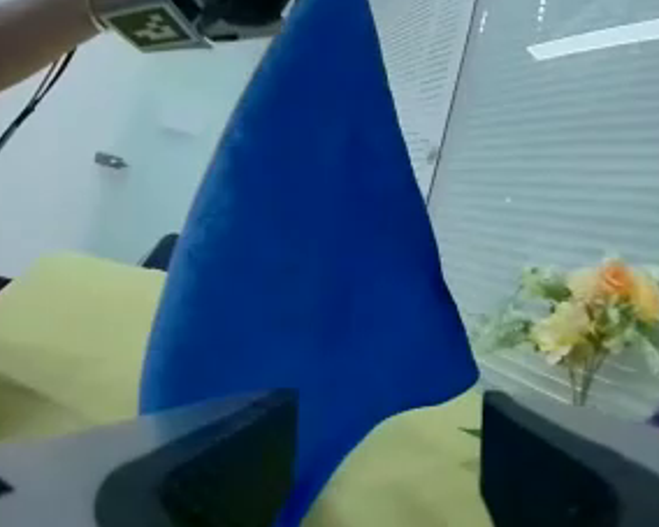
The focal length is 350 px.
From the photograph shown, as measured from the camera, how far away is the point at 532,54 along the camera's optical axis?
47.1 centimetres

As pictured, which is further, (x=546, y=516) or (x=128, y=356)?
(x=128, y=356)

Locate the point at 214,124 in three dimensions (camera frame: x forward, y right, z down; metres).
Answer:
(2.271, -0.814, -0.942)

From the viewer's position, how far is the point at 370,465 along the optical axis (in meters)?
0.266

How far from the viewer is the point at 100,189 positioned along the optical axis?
2.032 m

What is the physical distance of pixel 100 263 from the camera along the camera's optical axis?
2.023ft

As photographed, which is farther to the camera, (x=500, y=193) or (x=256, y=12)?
(x=500, y=193)

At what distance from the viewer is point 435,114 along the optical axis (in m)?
0.662

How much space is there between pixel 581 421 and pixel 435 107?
0.717 m

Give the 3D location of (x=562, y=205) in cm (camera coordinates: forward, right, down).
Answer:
(40.8, 31.8, -7.4)

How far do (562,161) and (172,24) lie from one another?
489 millimetres

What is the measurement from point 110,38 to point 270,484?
268.5cm

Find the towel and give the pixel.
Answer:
(305, 210)

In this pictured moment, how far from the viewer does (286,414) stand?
0.349 feet

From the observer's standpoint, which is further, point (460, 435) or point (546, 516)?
point (460, 435)

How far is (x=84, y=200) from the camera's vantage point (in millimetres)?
2002

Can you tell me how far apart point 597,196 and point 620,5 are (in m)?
0.316

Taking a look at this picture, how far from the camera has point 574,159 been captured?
1.302ft
